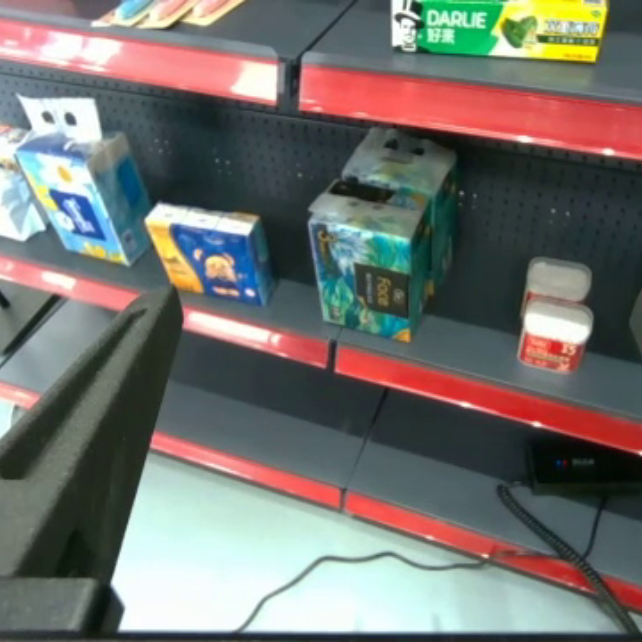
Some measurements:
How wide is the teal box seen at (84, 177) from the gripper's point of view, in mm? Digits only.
153
